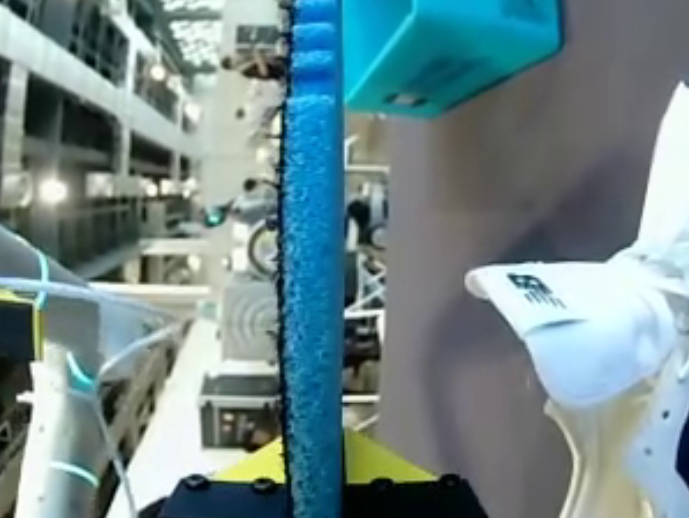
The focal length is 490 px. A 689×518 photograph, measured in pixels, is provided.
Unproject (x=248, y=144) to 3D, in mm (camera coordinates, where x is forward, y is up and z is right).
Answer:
(6552, 1591, -1326)

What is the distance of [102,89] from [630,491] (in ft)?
25.491

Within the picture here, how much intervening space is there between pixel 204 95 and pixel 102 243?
2.756m

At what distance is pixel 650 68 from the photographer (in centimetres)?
27.1

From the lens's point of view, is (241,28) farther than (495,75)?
Yes

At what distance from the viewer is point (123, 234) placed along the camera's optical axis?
22.475 feet

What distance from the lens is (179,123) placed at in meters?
7.012

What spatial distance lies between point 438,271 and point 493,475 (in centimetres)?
30.9

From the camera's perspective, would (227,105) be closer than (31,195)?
No

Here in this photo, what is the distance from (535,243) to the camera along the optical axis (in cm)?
44.0

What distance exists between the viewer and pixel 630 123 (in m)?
0.299

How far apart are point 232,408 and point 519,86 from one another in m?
4.794

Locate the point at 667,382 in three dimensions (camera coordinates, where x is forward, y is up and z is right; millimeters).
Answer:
(159, -49, 129)

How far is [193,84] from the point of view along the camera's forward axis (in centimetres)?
700.5

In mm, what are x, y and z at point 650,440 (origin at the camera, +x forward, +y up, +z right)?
(158, -73, 123)

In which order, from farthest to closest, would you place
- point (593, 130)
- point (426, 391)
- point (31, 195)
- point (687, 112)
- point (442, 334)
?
1. point (31, 195)
2. point (426, 391)
3. point (442, 334)
4. point (593, 130)
5. point (687, 112)

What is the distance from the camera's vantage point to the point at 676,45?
24.2cm

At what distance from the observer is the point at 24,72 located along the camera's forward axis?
4.866 m

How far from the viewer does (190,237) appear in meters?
6.828

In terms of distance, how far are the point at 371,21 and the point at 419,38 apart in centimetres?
36.3

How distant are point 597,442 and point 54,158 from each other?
23.919ft

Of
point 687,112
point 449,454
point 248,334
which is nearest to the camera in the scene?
point 687,112

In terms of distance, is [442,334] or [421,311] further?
[421,311]
